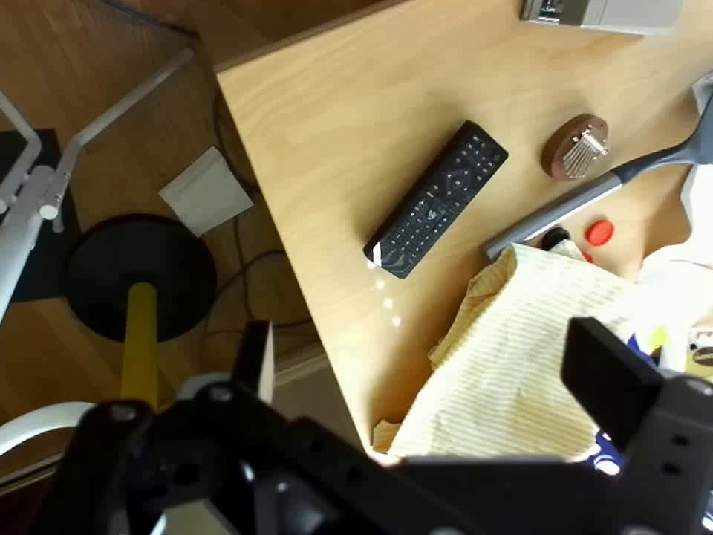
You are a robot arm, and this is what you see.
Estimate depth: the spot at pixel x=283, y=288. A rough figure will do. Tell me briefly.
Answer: 5ft.
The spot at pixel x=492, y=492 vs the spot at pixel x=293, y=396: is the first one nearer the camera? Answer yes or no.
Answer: Yes
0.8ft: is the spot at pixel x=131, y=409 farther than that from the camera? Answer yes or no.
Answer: No
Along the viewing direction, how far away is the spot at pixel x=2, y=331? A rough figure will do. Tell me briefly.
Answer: Depth: 4ft.
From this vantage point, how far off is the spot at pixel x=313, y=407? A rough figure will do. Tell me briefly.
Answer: 5ft from the camera.
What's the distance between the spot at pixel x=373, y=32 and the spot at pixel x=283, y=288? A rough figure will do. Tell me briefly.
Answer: 4ft or so.
